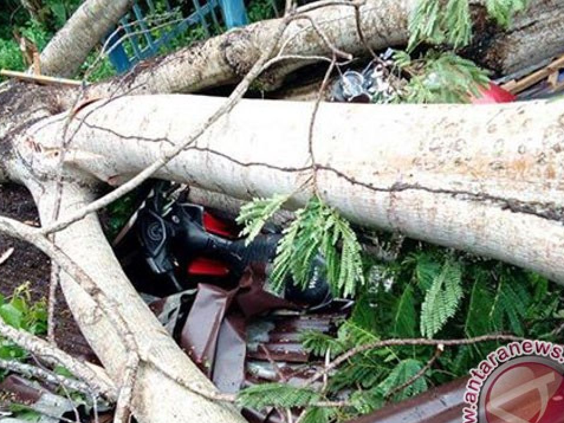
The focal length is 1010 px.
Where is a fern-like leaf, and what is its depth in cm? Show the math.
Pixel: (315, 243)
Opposite edges: (283, 235), (362, 267)
Span in pixels = sqrt((362 - 283)**2 + (267 - 235)**2) = 85 px
Actual span ~ 27.7 cm
Distance = focal length * actual span / span in pixels = 1010 * 27.7 / 85 = 329.1 cm
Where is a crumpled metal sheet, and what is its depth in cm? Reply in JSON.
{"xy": [0, 416], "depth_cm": 381.4}
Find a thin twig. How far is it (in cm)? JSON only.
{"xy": [24, 370], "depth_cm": 381.0}
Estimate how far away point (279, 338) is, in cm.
404.2
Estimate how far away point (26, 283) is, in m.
4.969
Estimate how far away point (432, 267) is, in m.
3.294
